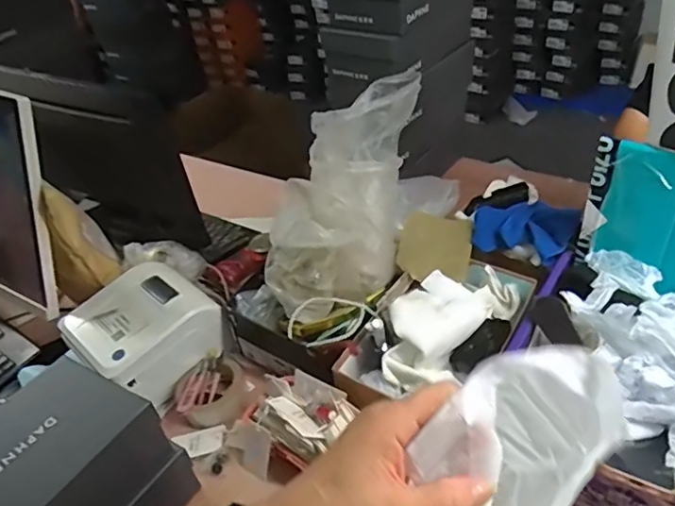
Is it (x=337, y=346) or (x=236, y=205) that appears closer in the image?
(x=337, y=346)

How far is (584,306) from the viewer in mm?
695

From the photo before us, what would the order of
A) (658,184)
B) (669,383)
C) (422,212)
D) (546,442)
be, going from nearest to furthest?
(546,442)
(669,383)
(658,184)
(422,212)

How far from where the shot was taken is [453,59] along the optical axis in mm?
1086

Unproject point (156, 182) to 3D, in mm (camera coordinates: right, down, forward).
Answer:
(-348, -136, 1089)

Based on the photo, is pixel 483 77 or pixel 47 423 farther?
pixel 483 77

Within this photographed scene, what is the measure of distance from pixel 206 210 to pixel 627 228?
80.4cm

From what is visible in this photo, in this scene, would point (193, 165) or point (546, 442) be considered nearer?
point (546, 442)

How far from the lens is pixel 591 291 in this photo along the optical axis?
2.286ft

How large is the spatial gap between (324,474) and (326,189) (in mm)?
576

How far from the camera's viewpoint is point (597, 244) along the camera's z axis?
0.752 metres

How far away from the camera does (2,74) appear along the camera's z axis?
1.004 meters

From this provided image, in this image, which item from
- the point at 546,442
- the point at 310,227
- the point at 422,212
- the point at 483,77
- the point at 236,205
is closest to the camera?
the point at 546,442

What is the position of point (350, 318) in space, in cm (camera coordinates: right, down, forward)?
(2.0, 9.6, 80.4)

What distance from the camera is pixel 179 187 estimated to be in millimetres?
1103

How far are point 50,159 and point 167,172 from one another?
0.624 ft

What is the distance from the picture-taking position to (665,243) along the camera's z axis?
681mm

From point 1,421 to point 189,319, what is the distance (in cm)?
26.2

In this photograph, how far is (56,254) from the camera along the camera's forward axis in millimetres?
924

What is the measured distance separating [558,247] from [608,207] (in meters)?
0.120

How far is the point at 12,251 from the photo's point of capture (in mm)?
980

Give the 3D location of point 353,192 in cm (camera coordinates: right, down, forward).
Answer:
(2.5, -9.0, 80.8)

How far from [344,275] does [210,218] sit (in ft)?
1.629
